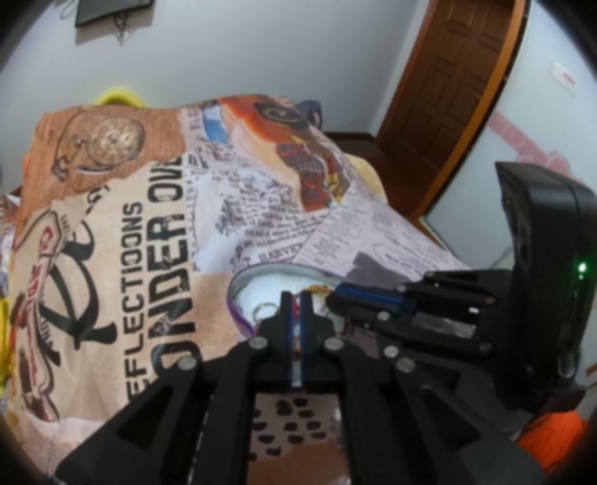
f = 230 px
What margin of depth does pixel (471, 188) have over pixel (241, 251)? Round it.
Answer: 67 centimeters.
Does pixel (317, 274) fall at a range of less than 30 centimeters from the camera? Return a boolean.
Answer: True
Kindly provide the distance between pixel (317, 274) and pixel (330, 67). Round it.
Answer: 162 centimeters.
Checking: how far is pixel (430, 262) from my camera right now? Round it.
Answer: 25 centimeters.
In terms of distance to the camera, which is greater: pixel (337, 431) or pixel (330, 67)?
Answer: Pixel (330, 67).
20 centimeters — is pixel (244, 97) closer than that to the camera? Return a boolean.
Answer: False
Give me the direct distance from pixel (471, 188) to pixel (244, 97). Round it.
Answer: 107 centimeters.
